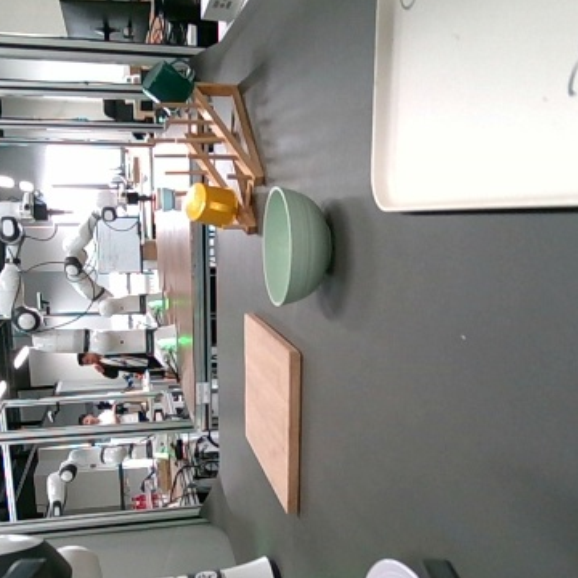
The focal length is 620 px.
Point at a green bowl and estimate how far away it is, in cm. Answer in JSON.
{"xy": [296, 232], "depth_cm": 65.4}
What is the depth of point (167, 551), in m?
1.515
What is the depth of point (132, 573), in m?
1.411
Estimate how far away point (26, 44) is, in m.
1.343
